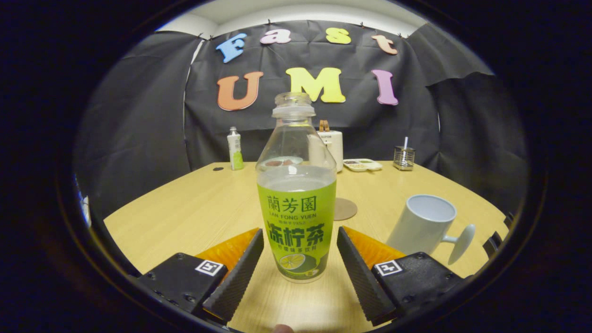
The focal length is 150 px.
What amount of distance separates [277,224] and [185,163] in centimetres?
101.7

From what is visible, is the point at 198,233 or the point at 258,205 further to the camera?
the point at 258,205

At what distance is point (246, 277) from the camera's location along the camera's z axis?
75mm

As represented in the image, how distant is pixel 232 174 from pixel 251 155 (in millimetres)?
287

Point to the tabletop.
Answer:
(185,214)

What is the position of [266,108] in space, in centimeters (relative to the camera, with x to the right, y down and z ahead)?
(-17.2, -37.8, 79.9)

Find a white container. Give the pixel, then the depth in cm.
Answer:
(332, 144), 50.1 cm

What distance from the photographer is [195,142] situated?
82.2 centimetres

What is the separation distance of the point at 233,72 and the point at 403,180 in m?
1.150

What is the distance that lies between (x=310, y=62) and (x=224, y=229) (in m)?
1.027

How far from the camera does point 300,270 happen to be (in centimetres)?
10.9

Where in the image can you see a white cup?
[421,226]

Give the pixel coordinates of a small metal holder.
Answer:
(403, 158)

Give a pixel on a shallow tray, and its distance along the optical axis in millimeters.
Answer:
[362,164], 585 millimeters

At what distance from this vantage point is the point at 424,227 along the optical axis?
0.285ft

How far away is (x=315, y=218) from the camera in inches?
3.94

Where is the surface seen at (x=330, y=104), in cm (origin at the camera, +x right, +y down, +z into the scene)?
(18.6, -39.7, 77.1)

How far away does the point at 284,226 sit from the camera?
101mm

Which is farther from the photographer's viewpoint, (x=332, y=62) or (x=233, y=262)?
(x=332, y=62)

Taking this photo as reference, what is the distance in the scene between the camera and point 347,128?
785 millimetres

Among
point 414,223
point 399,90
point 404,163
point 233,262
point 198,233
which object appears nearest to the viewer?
point 233,262

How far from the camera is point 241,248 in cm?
9.8

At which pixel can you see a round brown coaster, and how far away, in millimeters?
[346,209], 278 millimeters
